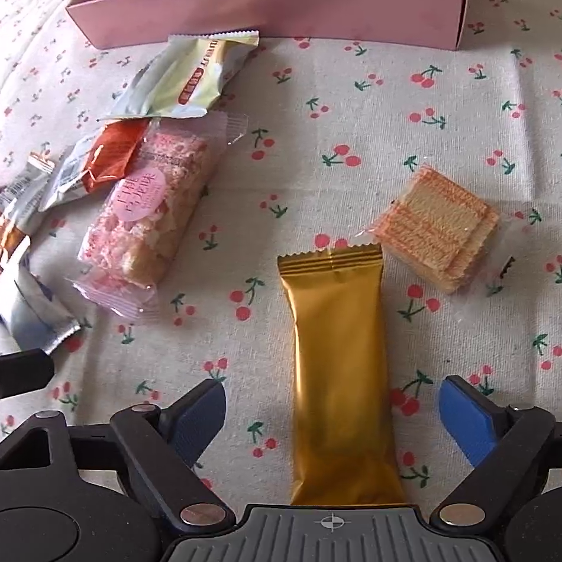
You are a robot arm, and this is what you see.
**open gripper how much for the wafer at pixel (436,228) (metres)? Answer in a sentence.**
Width-wise, the wafer at pixel (436,228) comes in at 0.038 metres.

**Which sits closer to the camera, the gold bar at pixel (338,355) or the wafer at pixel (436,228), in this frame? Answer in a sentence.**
Of the two, the gold bar at pixel (338,355) and the wafer at pixel (436,228), the one nearest the camera is the gold bar.

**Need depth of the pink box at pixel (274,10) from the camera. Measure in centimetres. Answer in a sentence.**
The camera is separated from the pink box at pixel (274,10) by 21.0 centimetres.

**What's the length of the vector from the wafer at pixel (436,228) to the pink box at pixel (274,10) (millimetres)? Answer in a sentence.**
The Euclidean distance from the wafer at pixel (436,228) to the pink box at pixel (274,10) measures 156 millimetres.

